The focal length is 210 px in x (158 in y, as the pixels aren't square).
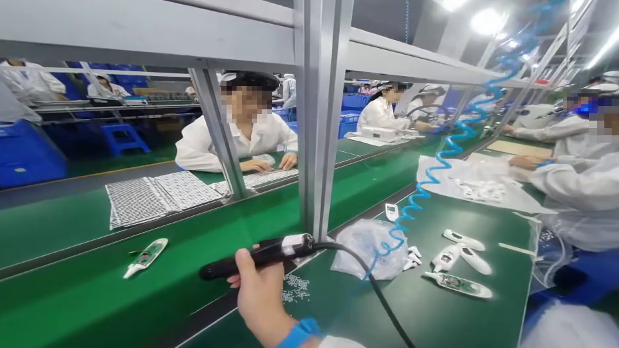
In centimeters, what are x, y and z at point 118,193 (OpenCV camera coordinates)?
(-62.3, 8.8, 71.6)

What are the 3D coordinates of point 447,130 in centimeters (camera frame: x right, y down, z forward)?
(130.8, -54.8, 190.6)

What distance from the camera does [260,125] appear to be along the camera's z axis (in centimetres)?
105.0

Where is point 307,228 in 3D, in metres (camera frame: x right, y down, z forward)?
(-0.003, 0.137, 0.379)

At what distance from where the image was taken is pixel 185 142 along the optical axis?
2.854 ft

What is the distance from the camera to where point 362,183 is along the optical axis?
0.806 metres

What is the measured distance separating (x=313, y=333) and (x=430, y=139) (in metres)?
1.886

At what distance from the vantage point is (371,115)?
5.526 ft

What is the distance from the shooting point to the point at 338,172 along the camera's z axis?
0.922m

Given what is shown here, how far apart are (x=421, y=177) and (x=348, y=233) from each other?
1.860 ft

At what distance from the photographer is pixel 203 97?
485 millimetres

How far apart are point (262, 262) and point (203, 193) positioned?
1.708 ft

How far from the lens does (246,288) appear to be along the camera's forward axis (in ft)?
0.836

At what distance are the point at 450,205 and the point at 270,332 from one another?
2.297 ft

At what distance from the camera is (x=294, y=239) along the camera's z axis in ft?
0.895

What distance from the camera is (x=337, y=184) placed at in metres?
0.783
